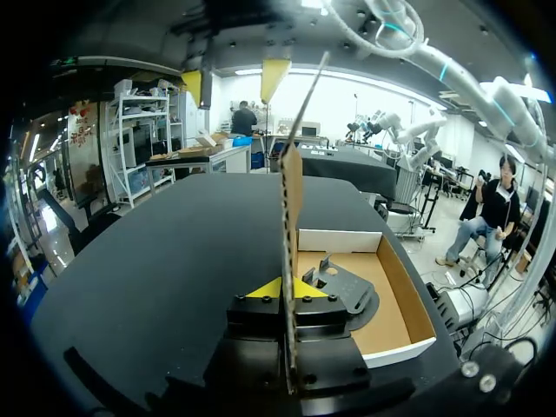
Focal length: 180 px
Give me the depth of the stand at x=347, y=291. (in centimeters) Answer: 20.5 cm
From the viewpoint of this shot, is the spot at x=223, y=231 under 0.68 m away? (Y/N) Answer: Y
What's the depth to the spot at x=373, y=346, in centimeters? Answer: 14.4 cm
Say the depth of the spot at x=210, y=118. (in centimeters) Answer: 372.6 cm
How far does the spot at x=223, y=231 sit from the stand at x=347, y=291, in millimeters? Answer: 251 mm
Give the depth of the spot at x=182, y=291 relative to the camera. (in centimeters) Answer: 20.5 cm
